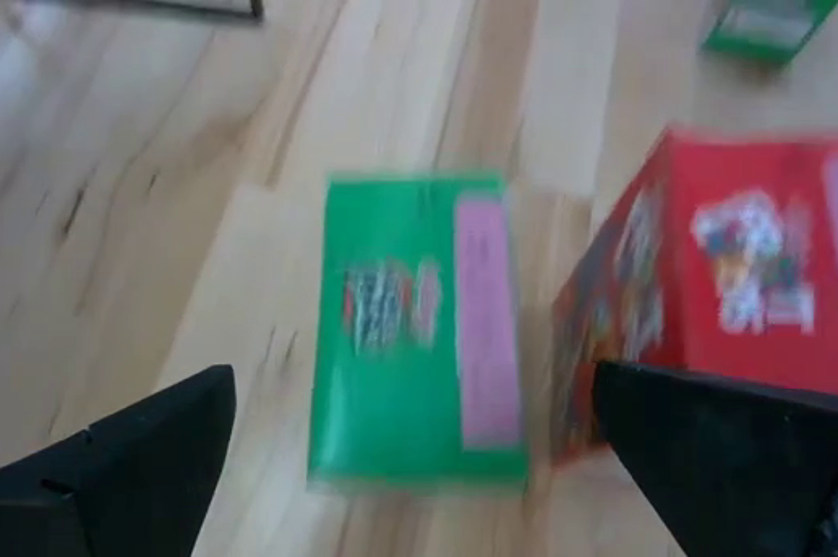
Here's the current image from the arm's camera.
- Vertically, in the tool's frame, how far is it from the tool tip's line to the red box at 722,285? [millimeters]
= up by 21
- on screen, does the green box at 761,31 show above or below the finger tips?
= above
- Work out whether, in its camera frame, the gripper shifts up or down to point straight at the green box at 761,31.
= up
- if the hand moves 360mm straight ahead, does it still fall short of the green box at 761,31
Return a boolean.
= false
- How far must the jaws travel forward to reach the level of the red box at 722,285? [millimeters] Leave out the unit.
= 6
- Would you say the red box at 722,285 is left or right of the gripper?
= right
